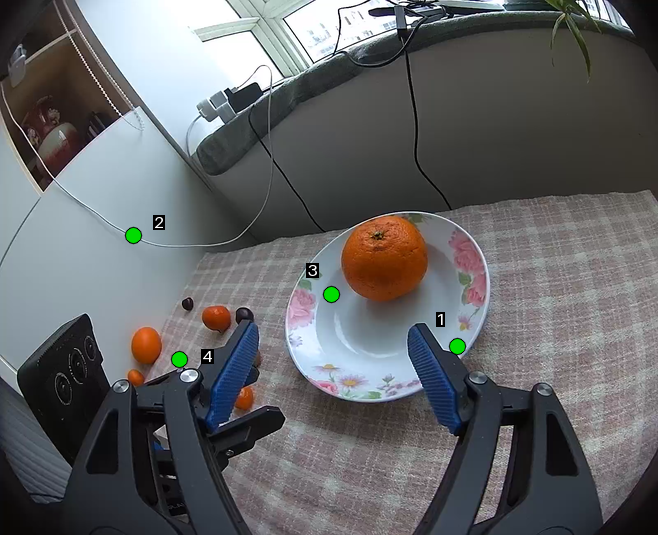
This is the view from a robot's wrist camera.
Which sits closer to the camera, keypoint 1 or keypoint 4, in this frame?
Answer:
keypoint 1
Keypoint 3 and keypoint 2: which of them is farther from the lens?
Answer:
keypoint 2
